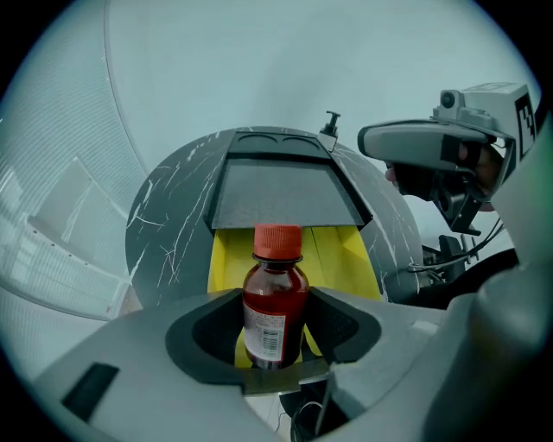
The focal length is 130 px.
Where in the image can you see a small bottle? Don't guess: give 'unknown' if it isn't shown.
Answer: (x=275, y=303)
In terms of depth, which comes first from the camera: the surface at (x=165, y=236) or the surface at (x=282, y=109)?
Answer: The surface at (x=165, y=236) sits closer.
